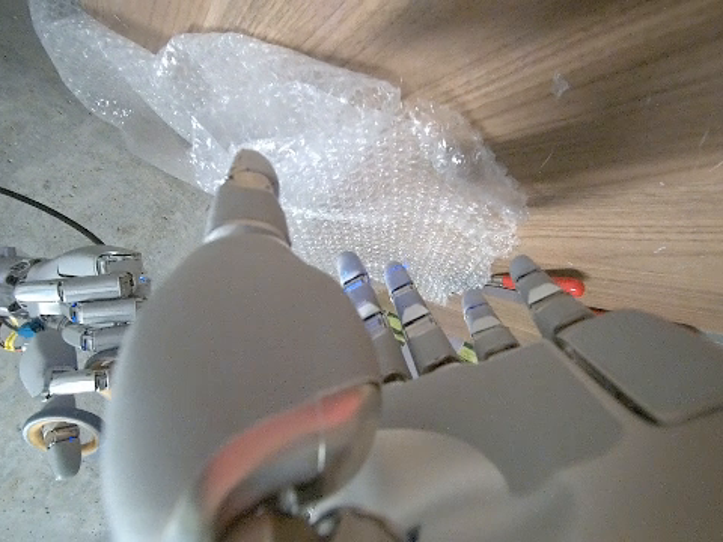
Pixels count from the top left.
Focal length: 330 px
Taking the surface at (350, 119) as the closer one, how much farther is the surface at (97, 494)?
660 millimeters

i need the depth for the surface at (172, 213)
865 millimeters

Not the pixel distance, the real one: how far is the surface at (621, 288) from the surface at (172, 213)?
921 millimeters

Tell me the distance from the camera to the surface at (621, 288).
244 millimeters

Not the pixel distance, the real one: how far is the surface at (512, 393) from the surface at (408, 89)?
190 millimeters

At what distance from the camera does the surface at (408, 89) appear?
206 millimeters

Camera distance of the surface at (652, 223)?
181 millimeters

